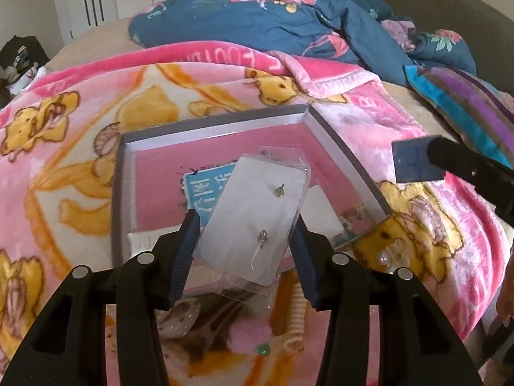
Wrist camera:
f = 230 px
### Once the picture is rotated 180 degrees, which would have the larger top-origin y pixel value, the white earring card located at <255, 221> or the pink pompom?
the white earring card

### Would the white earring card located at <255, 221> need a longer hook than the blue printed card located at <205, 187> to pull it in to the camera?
no

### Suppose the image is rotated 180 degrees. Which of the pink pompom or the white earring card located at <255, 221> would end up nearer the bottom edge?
the white earring card

